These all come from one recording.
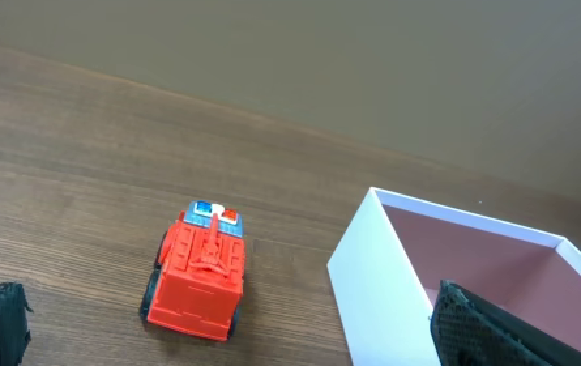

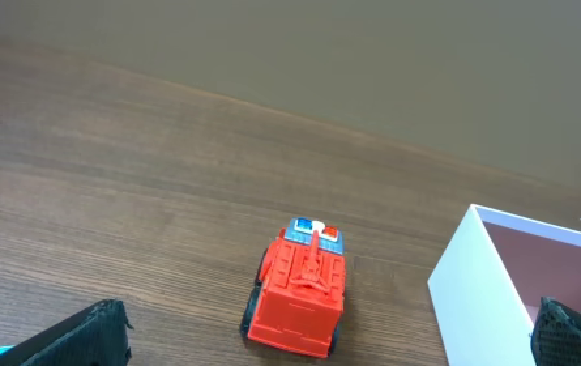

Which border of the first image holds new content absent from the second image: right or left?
right

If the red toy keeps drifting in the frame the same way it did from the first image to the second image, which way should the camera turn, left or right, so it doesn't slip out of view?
right

